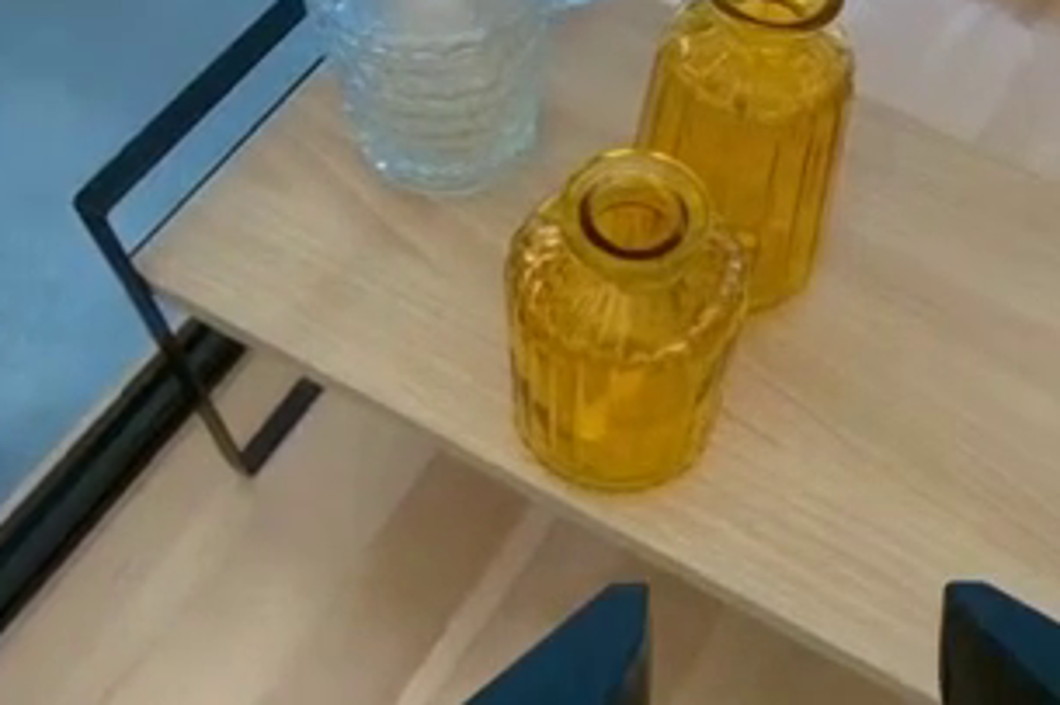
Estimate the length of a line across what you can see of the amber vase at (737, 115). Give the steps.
Actual size ~ 5.5 cm
Opposite edges: (646, 95), (843, 140)
Apparent size = sqrt((843 - 646)**2 + (140 - 95)**2) = 202 px
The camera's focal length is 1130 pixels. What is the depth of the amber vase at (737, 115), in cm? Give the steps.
Depth = focal length * actual size / apparent size = 1130 * 5.5 / 202 = 30.8 cm
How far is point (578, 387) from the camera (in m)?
0.284
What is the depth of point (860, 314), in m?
0.372
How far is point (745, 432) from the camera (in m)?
0.348
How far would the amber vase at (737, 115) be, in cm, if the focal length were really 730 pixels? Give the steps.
Depth = focal length * actual size / apparent size = 730 * 5.5 / 202 = 19.9 cm
